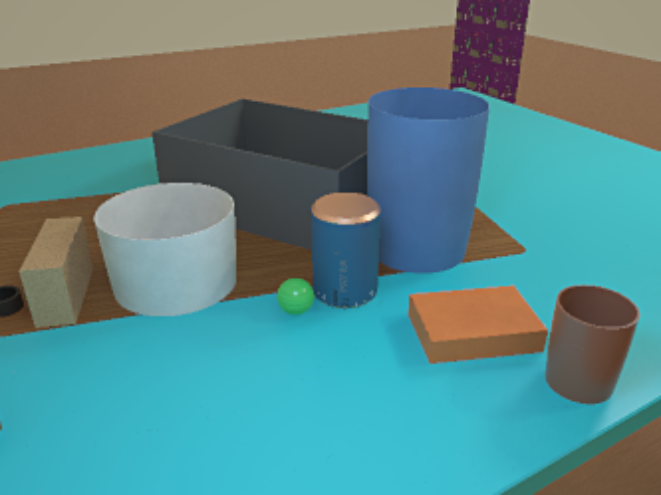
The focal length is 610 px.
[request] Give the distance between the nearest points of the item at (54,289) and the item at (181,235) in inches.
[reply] 1.0
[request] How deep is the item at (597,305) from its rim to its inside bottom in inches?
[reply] 3.2
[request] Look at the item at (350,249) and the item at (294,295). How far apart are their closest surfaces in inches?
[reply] 0.4
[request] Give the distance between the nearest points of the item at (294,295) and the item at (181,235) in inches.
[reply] 2.6
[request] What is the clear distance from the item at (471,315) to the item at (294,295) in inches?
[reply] 4.0
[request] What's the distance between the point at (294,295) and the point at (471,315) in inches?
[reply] 7.2
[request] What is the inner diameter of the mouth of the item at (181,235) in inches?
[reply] 5.7
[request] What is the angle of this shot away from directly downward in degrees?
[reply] 61
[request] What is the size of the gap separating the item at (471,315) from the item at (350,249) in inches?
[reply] 1.8
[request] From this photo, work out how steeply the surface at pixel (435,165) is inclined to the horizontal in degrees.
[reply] 89
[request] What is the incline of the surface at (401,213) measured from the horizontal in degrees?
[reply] 87
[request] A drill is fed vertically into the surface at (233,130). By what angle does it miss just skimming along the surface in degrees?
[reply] 0
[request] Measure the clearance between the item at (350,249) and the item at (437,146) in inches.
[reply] 1.4
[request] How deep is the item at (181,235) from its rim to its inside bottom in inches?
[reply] 3.6
